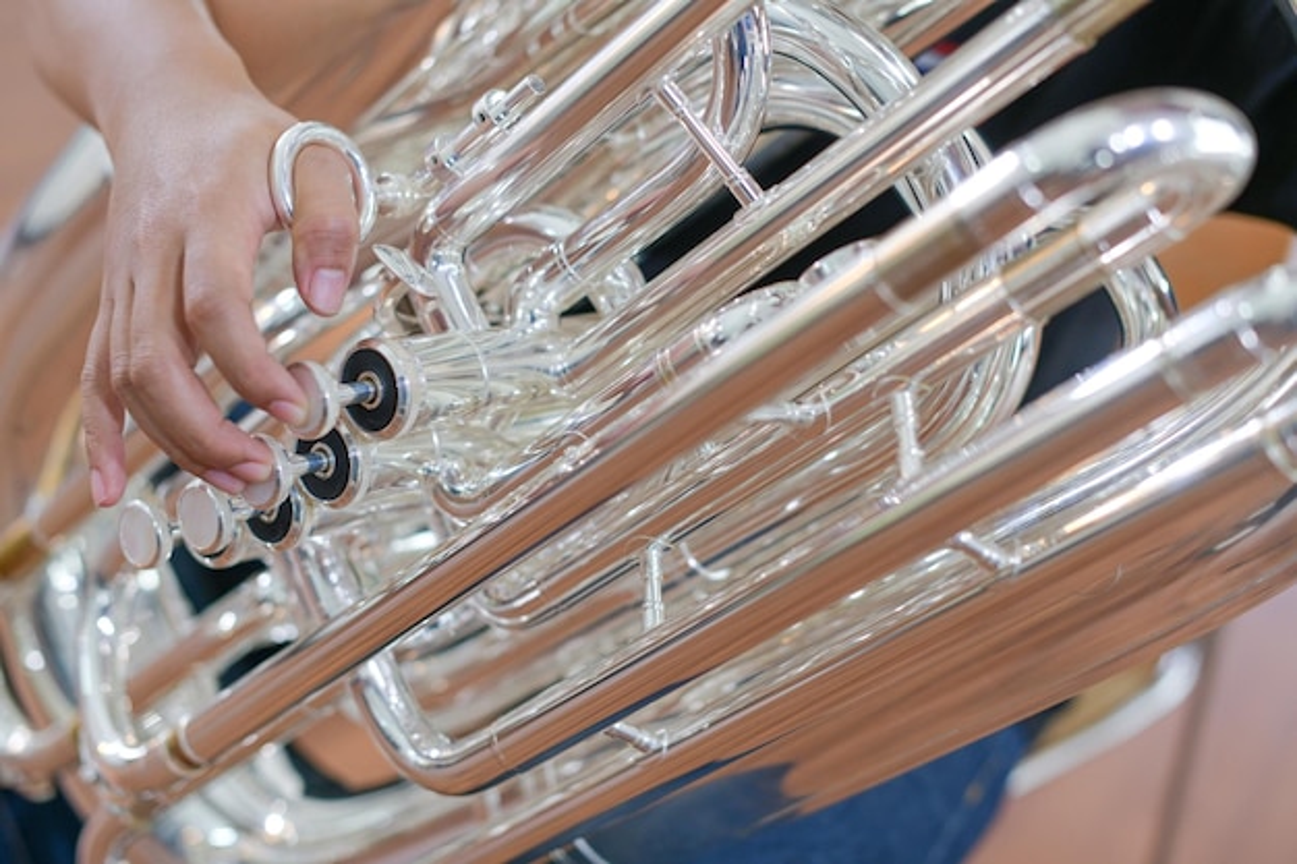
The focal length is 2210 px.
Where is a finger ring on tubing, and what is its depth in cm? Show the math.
Location: (293, 152)
Edges: (274, 148), (376, 197)
Size in pixels = sqrt((376 - 274)^2 + (197 - 148)^2) = 113 px
True size: about 4.0 cm
Depth = focal length * true size / size in pixels = 2210 * 4.0 / 113 = 78.2 cm
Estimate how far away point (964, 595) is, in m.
0.754
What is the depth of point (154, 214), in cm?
79.0
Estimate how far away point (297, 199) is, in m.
0.771
